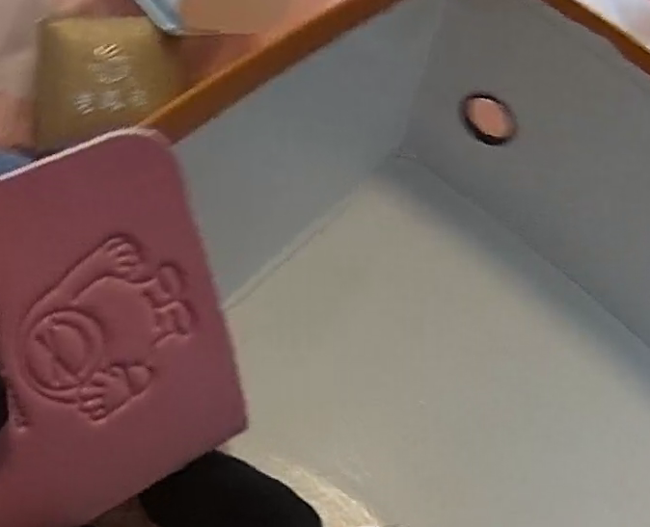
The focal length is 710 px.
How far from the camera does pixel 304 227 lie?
0.29m

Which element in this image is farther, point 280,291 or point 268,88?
point 280,291

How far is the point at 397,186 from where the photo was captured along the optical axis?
31.7cm

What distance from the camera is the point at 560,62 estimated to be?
24.3cm

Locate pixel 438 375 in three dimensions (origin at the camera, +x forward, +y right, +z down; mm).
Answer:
(271, 43, 41)

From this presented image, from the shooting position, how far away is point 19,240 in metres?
0.11

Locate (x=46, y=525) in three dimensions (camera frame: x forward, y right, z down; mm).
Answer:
(121, -51, 48)

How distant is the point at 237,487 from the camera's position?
153mm

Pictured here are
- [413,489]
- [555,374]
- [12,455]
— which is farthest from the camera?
[555,374]

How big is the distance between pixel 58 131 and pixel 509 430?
0.677ft

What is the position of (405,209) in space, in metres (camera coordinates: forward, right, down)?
(0.311, 0.035, -0.024)

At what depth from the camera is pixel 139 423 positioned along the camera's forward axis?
12.9cm

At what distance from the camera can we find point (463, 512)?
243 millimetres

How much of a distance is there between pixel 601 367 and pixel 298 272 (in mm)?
131

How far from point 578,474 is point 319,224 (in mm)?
143

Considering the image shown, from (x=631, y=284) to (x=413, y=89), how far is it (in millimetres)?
119

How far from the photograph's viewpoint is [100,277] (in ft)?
0.39

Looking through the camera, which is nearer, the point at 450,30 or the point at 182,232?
the point at 182,232

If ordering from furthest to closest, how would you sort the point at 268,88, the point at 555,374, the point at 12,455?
the point at 555,374, the point at 268,88, the point at 12,455

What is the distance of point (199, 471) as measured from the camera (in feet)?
0.51

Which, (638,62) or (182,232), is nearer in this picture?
(182,232)

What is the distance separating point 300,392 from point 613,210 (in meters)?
0.14

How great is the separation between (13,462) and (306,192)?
0.17 metres
